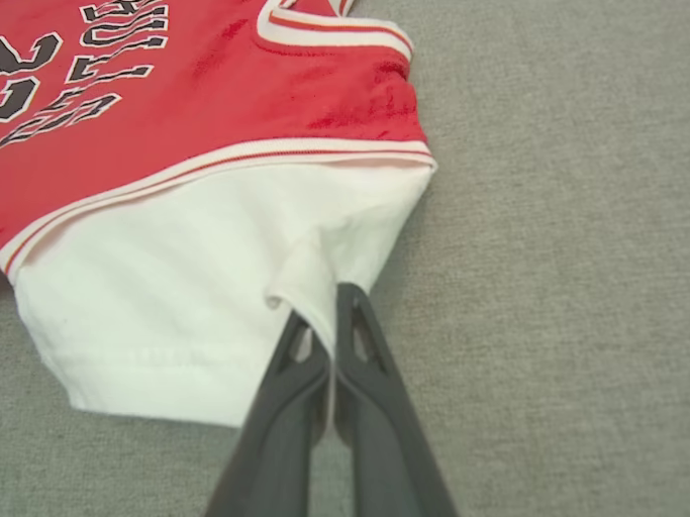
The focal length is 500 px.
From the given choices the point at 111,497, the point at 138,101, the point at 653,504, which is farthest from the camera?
the point at 138,101

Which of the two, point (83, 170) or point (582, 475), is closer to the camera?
point (582, 475)

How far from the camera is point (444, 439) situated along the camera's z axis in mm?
156

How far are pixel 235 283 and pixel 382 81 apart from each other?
0.383ft

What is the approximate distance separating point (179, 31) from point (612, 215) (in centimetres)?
22.6

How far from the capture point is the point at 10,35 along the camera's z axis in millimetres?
290

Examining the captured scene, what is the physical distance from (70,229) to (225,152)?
0.064 m

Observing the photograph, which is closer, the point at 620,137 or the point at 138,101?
the point at 620,137

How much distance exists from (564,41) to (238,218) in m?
0.177

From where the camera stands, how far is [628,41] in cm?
22.9

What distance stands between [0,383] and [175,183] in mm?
106

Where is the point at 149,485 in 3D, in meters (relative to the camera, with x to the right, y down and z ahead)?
(-0.066, 0.077, 0.162)

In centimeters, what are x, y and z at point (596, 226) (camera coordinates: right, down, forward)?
(9.2, -1.2, 18.3)

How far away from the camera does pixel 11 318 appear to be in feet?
0.658

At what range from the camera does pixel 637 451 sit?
0.148 m

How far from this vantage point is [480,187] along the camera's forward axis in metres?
0.197

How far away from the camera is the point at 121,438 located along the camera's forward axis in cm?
17.1

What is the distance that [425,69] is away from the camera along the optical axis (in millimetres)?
237

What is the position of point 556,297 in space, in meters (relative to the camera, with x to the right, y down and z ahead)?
(0.073, 0.013, 0.172)

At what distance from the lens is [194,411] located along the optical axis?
15.8 centimetres

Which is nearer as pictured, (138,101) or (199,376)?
(199,376)

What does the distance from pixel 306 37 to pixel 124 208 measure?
120mm

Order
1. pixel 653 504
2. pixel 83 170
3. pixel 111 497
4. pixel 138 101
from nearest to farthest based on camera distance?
pixel 653 504, pixel 111 497, pixel 83 170, pixel 138 101
